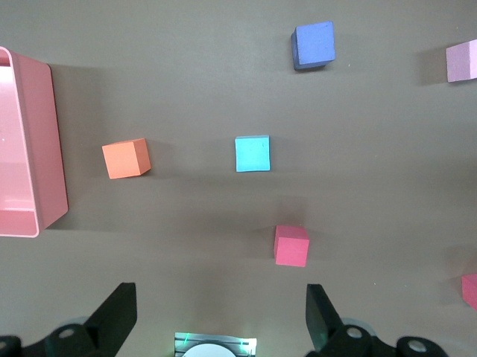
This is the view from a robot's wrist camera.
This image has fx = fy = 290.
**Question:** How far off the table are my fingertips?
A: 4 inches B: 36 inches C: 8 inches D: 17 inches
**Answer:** D

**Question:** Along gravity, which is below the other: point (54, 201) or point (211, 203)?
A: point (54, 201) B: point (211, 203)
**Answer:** B

